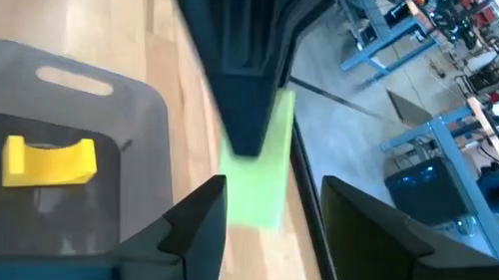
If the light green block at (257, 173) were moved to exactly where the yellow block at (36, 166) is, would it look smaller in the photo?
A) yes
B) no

A) yes

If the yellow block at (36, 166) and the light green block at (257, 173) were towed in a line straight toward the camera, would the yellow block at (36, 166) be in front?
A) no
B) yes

A) no

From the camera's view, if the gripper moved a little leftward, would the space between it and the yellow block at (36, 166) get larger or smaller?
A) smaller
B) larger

A) smaller

